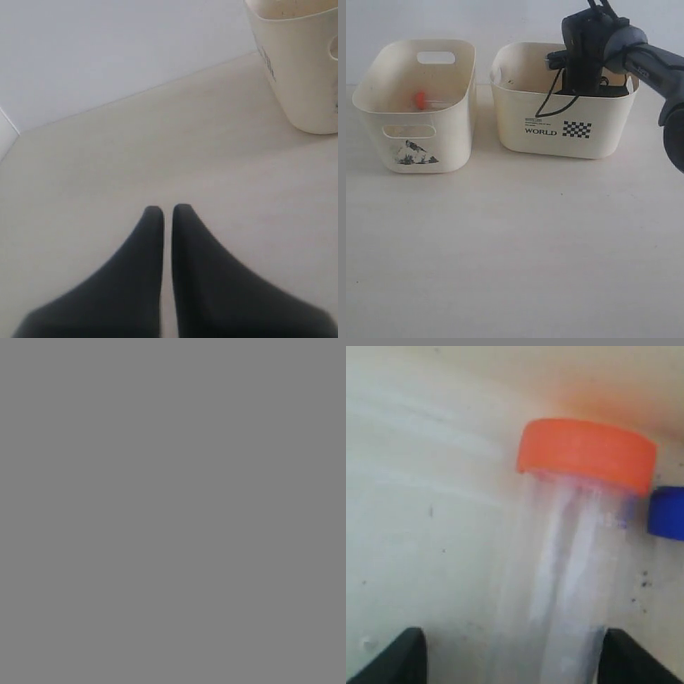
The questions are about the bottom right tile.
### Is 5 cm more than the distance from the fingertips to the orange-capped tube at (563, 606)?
yes

